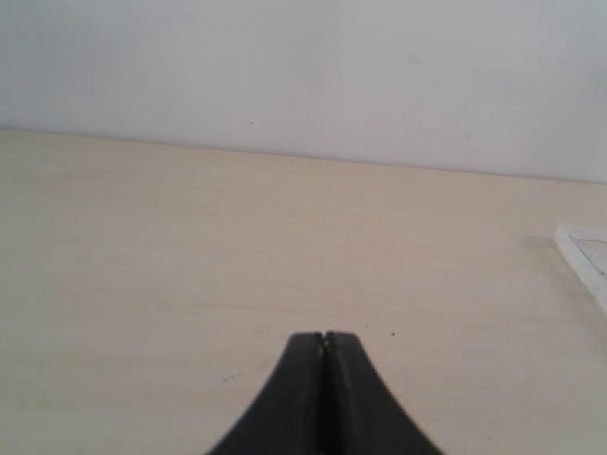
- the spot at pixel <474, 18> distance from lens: 62.6cm
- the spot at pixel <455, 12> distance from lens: 62.2cm
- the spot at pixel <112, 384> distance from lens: 37.2cm
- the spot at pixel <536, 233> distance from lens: 60.0cm
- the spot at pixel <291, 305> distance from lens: 45.6cm
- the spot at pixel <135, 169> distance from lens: 62.7cm
